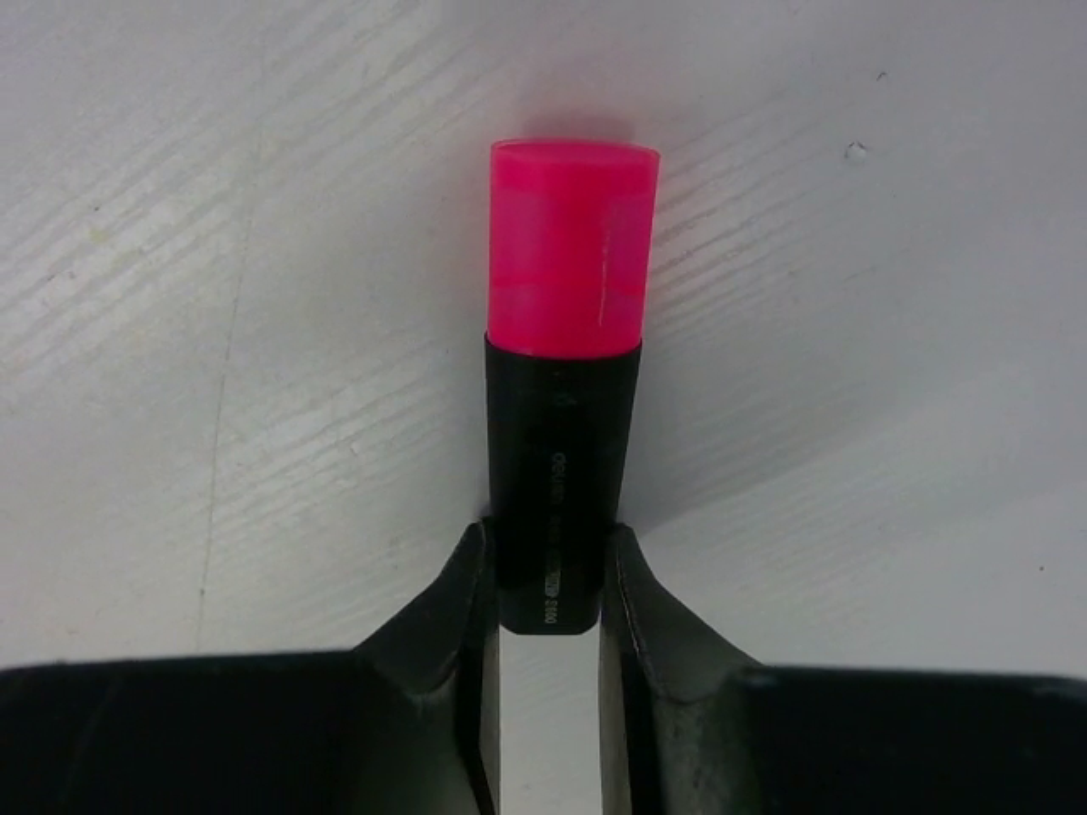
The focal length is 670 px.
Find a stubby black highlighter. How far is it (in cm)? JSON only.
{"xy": [571, 202], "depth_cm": 9.8}
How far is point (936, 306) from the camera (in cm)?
12.7
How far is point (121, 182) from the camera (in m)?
0.110
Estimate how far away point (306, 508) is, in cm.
14.4
